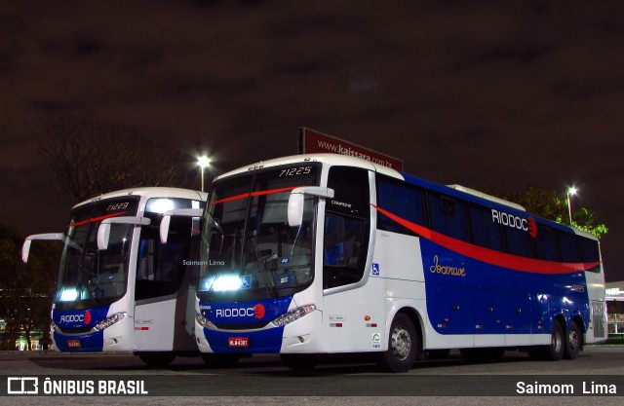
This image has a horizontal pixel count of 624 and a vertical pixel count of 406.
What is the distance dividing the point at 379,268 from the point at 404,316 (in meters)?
1.34

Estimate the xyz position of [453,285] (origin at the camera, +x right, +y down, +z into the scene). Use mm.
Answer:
(2878, 1681, 15766)

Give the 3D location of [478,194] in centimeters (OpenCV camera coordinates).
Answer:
(388, -20, 1814)

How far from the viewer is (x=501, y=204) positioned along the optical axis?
18.8 meters

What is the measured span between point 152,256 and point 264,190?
355cm

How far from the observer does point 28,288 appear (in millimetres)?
41156

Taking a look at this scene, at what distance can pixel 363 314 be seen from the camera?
42.0 ft

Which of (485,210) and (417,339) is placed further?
(485,210)

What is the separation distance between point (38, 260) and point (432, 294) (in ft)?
114

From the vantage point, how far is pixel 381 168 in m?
14.2

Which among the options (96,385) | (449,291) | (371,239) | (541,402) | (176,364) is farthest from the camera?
(176,364)

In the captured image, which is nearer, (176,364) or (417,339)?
(417,339)

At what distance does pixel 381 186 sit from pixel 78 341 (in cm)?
648

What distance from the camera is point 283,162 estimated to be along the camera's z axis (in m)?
13.4

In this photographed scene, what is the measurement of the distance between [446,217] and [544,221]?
6135mm

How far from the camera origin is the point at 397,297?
13719mm

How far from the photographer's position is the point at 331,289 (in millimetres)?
12234

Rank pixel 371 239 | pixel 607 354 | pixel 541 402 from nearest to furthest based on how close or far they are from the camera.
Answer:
pixel 541 402
pixel 371 239
pixel 607 354

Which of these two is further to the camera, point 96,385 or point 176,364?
point 176,364

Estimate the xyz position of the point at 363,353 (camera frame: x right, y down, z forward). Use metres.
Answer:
(0.93, 2.74, 14.09)

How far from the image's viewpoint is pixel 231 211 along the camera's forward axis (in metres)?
13.3

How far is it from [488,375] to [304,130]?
392 inches

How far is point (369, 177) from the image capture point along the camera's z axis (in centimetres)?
1355
